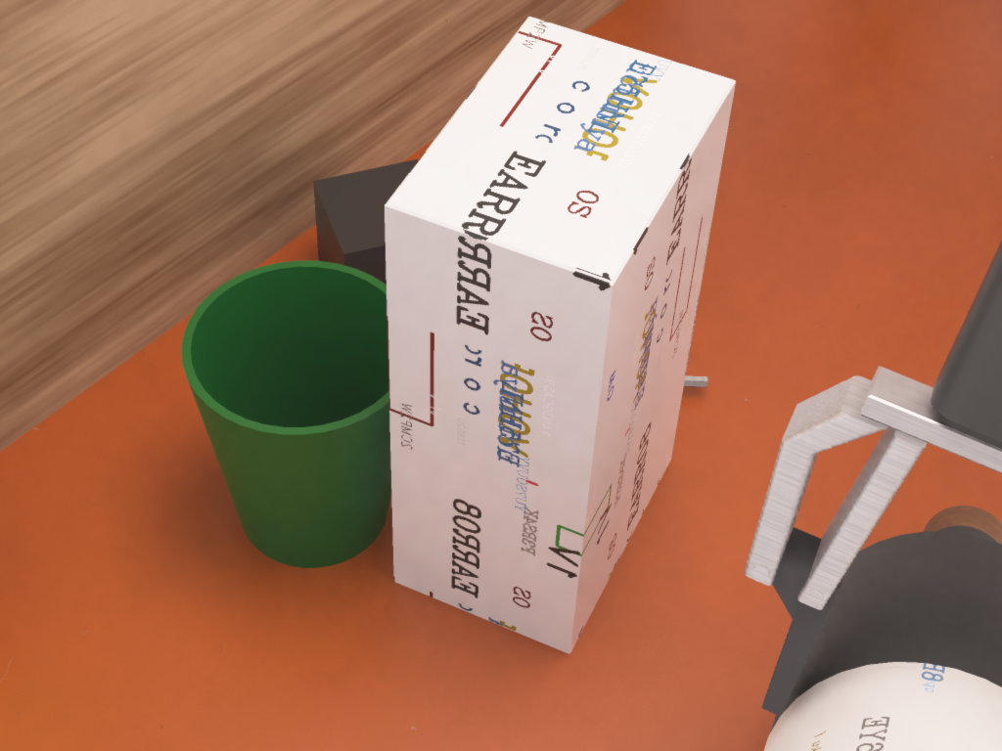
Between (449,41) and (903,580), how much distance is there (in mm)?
344

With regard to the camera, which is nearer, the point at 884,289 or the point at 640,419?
the point at 640,419

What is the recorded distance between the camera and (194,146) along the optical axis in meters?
0.637

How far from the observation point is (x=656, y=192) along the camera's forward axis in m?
0.477

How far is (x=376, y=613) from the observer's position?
0.599 m

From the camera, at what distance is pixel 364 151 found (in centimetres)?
72.8

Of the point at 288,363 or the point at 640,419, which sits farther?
the point at 288,363

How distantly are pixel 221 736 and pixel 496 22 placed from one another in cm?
34.8

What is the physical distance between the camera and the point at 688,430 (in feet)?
2.160

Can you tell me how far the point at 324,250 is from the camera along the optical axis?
0.695 metres

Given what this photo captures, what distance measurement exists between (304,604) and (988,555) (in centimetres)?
23.5

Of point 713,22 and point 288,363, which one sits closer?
point 288,363

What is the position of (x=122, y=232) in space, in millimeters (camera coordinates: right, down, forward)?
(-140, -53, 630)

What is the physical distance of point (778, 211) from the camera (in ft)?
2.435

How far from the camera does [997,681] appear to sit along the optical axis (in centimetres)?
44.7

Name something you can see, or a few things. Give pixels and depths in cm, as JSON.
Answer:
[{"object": "cup", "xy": [297, 375], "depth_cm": 61.7}]

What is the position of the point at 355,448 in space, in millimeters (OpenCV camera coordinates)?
(-47, 24, 553)

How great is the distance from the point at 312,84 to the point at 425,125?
90 millimetres
